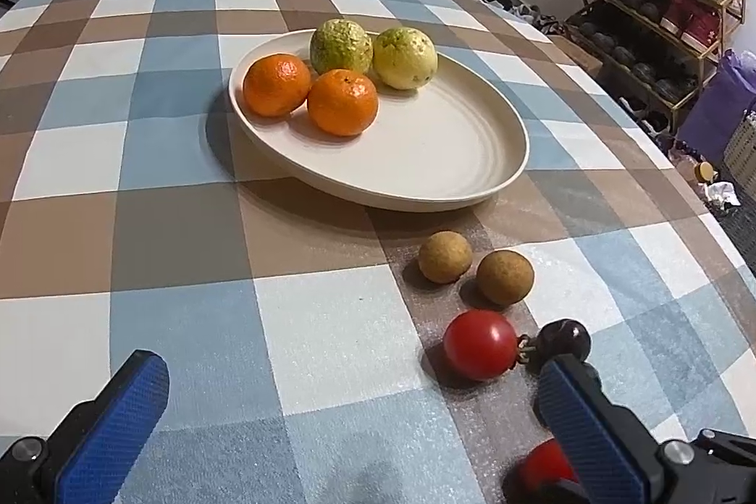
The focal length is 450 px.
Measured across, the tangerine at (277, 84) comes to 3.9 centimeters.
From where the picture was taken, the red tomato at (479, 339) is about 16.5 centimeters away.
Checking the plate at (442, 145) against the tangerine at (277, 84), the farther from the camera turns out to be the plate.
